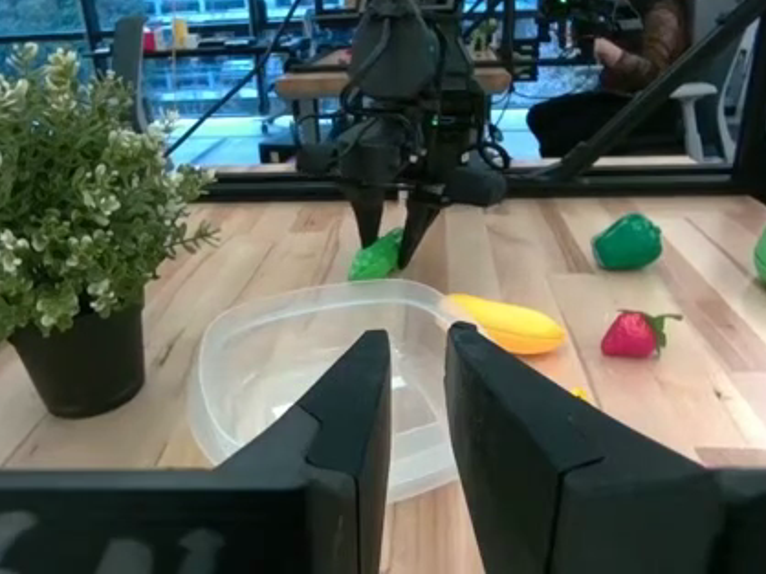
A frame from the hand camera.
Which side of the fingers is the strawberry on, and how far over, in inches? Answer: Right 7.2 inches.
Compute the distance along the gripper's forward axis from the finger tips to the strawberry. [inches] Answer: Roughly 10.6 inches.
